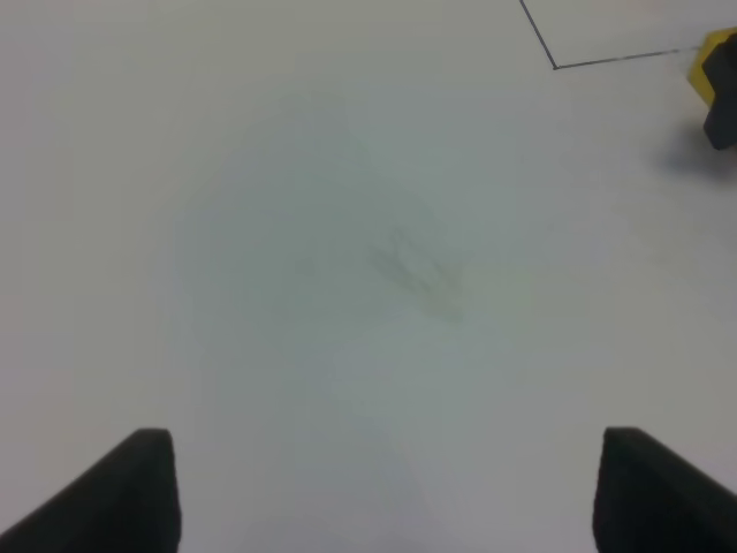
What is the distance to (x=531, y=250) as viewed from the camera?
40.7cm

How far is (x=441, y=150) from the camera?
456 millimetres

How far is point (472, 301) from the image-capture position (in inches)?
15.36

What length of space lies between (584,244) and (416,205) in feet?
0.333

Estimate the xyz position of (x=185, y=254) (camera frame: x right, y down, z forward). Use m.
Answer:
(-0.108, -0.011, 0.418)

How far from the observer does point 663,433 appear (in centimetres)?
34.3

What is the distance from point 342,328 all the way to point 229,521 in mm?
113

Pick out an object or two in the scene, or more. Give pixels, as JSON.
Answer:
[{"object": "yellow block", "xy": [699, 77]}]

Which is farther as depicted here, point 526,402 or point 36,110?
point 36,110

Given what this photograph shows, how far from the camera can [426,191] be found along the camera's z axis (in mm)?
436

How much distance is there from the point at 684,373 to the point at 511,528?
0.401 ft

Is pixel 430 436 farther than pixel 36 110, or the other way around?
pixel 36 110

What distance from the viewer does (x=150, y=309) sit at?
0.397m

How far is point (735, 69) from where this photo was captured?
0.394m

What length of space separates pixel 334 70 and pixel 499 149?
0.448 ft

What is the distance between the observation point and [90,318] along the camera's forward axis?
0.396m

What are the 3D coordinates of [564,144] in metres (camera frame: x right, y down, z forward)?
(0.127, -0.082, 0.454)

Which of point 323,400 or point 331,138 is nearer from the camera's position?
point 323,400
